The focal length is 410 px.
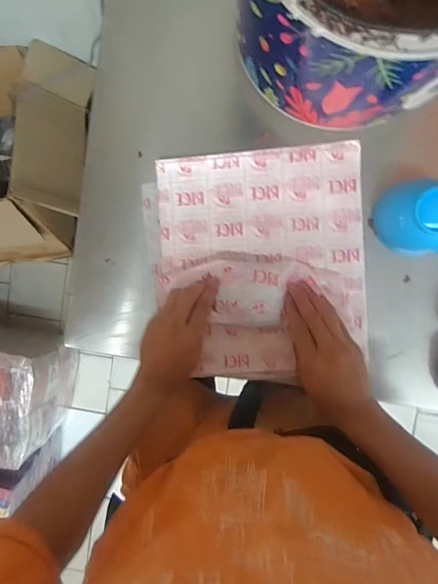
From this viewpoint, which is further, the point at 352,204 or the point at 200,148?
the point at 200,148

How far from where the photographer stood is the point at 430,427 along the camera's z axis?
4.757ft

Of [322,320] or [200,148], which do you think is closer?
[322,320]

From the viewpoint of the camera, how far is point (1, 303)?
1.381 m

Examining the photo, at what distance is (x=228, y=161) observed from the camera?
52.2 centimetres

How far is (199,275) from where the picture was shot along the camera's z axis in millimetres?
524

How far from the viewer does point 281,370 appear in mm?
538

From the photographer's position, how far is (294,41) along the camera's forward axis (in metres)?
0.366

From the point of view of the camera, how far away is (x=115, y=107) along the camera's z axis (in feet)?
2.387

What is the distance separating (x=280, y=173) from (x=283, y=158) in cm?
1.9

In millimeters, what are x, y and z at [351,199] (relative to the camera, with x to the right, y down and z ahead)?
(159, -113, 531)

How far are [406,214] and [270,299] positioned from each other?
183mm

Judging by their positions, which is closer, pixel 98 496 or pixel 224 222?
pixel 98 496

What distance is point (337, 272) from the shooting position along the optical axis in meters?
0.536

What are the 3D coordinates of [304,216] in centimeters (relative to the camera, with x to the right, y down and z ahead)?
(10.2, -9.4, 53.1)

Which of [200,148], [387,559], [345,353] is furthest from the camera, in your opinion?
[200,148]

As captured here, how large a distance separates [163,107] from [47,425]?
965mm

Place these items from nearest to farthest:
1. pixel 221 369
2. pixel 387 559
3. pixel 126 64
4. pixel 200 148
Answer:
pixel 387 559 → pixel 221 369 → pixel 126 64 → pixel 200 148

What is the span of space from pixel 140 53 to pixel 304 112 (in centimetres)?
39.3

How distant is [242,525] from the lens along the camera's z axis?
0.333 m

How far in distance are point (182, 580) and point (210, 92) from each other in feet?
2.505

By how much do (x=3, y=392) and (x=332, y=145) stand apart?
3.297 ft

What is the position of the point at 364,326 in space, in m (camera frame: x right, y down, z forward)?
(0.177, 0.043, 0.539)
